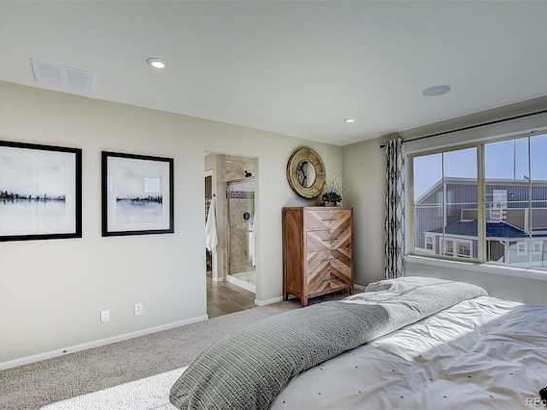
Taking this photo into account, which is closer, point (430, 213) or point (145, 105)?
point (145, 105)

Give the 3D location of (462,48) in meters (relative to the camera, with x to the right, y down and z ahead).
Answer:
(1.32, -1.09, 2.04)

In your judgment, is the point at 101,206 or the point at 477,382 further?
the point at 101,206

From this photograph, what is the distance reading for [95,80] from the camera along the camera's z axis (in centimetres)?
252

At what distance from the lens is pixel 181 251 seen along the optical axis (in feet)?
11.2

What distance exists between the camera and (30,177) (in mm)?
2587

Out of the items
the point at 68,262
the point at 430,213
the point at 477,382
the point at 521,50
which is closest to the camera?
the point at 477,382

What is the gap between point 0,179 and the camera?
247 cm

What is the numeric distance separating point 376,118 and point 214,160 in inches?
116

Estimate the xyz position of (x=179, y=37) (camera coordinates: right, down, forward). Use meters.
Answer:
(-0.60, -1.08, 1.92)

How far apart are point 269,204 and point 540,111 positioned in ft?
10.3

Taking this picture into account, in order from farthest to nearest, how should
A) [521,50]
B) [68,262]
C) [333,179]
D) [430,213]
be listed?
1. [333,179]
2. [430,213]
3. [68,262]
4. [521,50]

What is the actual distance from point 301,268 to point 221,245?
206cm

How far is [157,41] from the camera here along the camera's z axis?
6.48 ft

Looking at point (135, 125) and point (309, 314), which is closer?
point (309, 314)

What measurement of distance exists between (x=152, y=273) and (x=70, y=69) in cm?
200

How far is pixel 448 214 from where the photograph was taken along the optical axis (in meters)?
3.73

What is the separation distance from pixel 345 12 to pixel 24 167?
278 centimetres

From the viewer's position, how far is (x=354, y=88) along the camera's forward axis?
2706 mm

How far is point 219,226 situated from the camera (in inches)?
216

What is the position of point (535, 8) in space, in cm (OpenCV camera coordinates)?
(148, -111, 164)

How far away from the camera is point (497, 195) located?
329 cm

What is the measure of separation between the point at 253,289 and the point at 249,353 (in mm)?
3708
